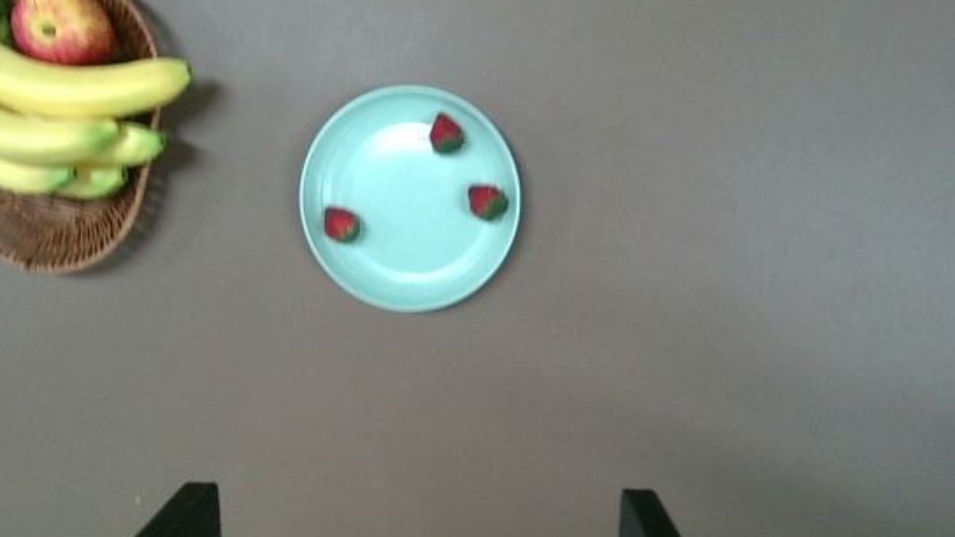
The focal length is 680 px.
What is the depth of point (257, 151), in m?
0.636
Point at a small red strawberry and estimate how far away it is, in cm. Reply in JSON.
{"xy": [343, 223], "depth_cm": 61.1}
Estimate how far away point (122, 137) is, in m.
0.576
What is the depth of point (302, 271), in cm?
65.0
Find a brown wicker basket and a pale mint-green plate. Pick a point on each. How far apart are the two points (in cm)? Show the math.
Brown wicker basket: at (55, 236), depth ≈ 65.1 cm
Pale mint-green plate: at (420, 255), depth ≈ 63.5 cm
Offset in the image plane ≈ 35.4 cm
Depth offset = 65.1 - 63.5 = 1.6 cm
Distance = √(offset in the image plane² + depth offset²) = √(35.4² + 1.6²) = 35.4 cm
